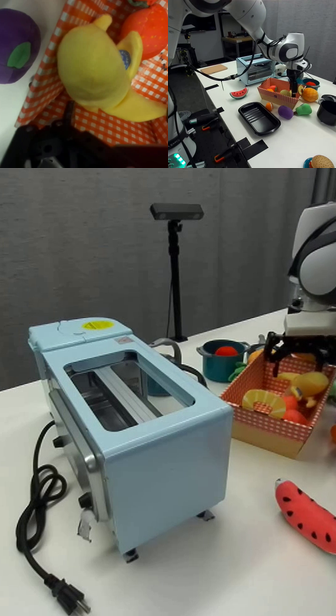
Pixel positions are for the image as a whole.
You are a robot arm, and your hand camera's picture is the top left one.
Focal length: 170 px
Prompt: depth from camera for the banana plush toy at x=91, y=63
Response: approximately 109 mm

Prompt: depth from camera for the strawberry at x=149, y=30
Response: approximately 152 mm

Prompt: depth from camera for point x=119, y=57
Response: approximately 122 mm

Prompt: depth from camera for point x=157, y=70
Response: approximately 217 mm

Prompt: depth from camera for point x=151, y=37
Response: approximately 153 mm

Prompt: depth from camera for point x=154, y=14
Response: approximately 154 mm

